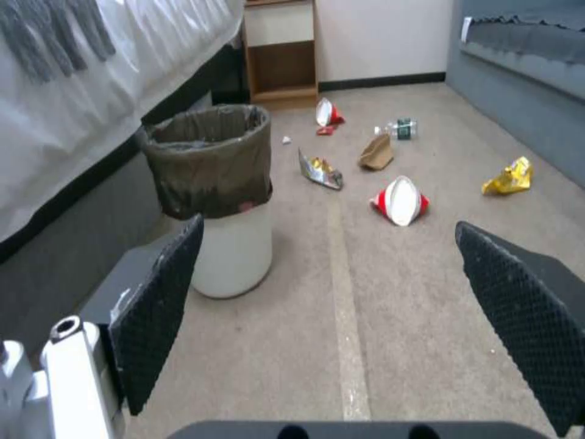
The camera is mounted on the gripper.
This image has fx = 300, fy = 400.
**Is the gap between the camera and the point at column 432, row 314 smaller than 16 inches? (Y/N)**
N

**How much greater is the camera distance to the point at column 354, row 200 than to the point at column 131, row 69? Say it as you would aloud.**
Ten inches

**Checking: how far is the point at column 211, row 21 from my camera right now? Say it as you would aloud.**
Forty-five inches

**Distance of the point at column 483, row 21 from camera < 80 inches? (Y/N)**
Y

**From the point at column 509, row 229, how far is the point at column 432, row 314? Say it as you would aloud.**
Thirteen inches

**How far does the camera sit from the point at column 415, row 180? Say it as you would aloud.**
Thirty-seven inches

